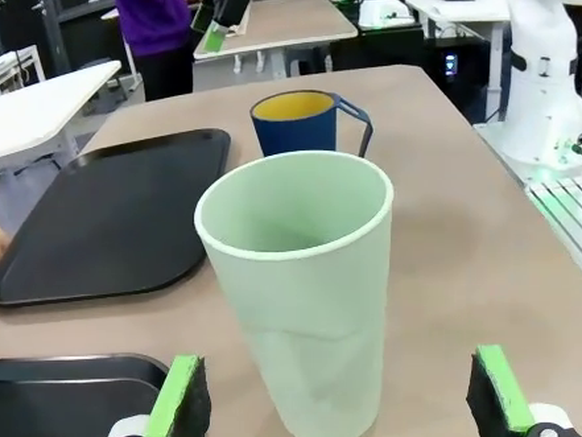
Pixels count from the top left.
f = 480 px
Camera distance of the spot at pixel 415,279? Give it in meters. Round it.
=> 0.38 meters
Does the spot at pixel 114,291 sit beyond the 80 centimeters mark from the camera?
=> no
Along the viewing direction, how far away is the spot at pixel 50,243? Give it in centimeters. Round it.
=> 51 centimeters
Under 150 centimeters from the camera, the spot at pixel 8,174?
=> no
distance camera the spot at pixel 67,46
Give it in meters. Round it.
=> 4.38 meters
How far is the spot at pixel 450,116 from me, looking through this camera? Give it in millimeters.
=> 641 millimeters
